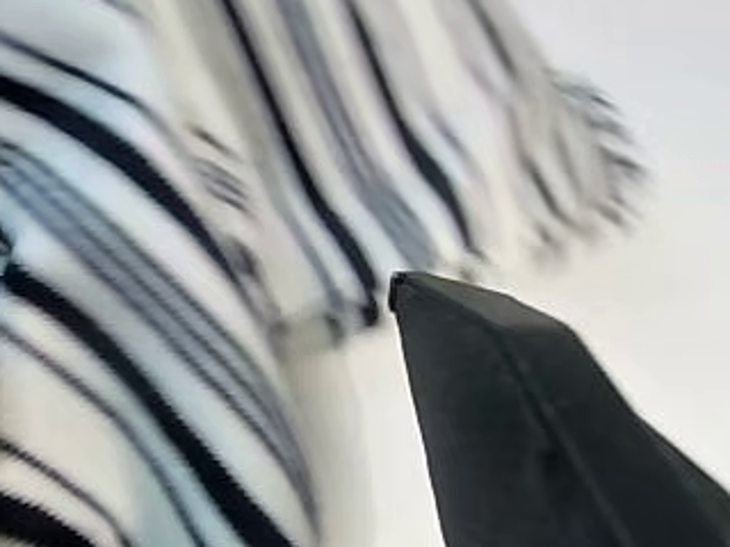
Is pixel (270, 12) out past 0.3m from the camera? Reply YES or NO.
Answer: NO
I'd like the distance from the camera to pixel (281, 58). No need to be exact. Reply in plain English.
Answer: 0.13m or so.
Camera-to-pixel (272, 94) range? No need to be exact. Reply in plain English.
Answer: That's 0.13m.
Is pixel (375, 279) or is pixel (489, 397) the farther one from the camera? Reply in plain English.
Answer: Looks like pixel (375, 279).
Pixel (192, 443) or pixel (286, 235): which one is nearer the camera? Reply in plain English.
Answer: Pixel (192, 443).
